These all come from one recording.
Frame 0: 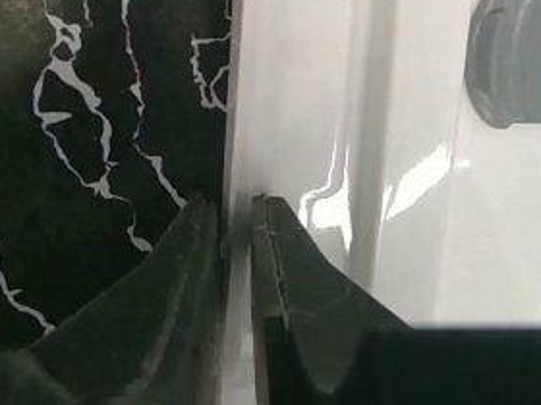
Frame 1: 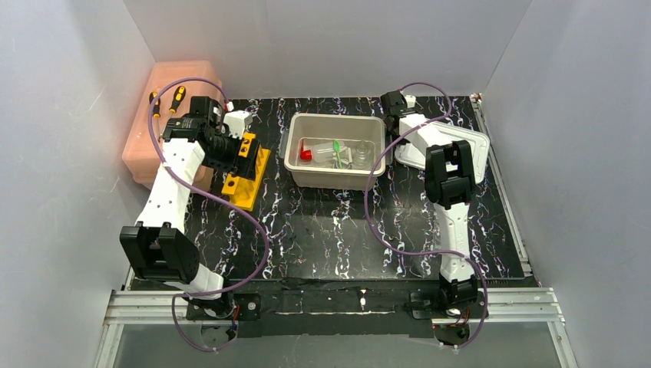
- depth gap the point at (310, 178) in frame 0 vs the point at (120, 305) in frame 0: 5.5 centimeters
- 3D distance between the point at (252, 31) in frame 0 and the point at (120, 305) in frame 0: 6.4 centimeters
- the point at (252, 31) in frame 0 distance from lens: 14.8 centimeters
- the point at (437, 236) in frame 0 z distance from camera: 16.6 centimeters
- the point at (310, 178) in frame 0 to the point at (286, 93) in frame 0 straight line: 1.7 centimeters
